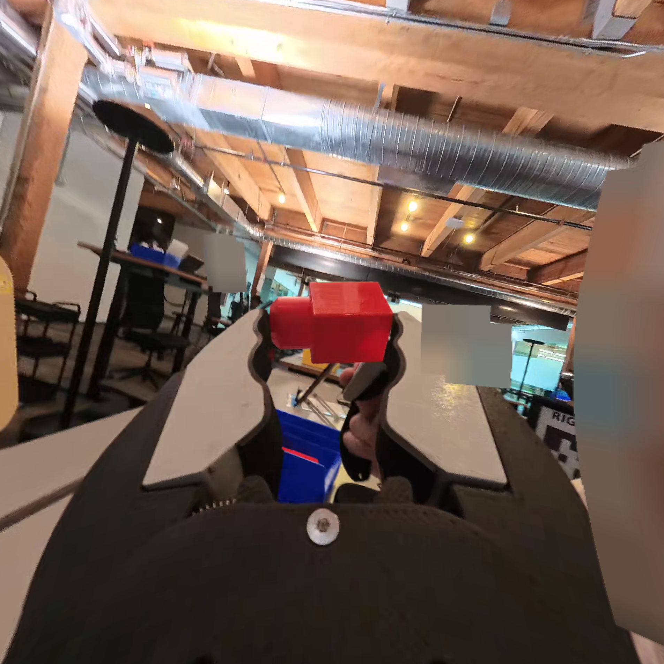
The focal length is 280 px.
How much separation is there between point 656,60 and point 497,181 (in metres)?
0.94

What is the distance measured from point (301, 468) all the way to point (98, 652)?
0.53m

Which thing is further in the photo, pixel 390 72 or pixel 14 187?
pixel 14 187

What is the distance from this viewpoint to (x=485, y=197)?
3.94m

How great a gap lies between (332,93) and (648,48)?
2434mm

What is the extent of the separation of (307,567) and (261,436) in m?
0.03

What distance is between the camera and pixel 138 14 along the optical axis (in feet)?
6.69

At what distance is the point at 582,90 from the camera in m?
1.77

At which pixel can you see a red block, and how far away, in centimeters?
(341,322), 12.8 centimeters

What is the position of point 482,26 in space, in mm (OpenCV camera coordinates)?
(937, -1896, 1739)

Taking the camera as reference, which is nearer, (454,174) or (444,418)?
(444,418)

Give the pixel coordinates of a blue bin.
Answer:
[309, 460]

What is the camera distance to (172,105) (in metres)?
2.51

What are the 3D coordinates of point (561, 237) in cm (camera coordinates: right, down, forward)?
(364.9, -150.1, 446.3)

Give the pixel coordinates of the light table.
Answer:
(60, 450)

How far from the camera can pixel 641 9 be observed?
4.998 feet

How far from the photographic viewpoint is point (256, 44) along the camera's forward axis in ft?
6.63

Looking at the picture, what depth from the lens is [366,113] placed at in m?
2.23

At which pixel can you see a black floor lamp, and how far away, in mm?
[100,282], 1681 mm

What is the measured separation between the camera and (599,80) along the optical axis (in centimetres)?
173.5

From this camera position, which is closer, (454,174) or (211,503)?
(211,503)
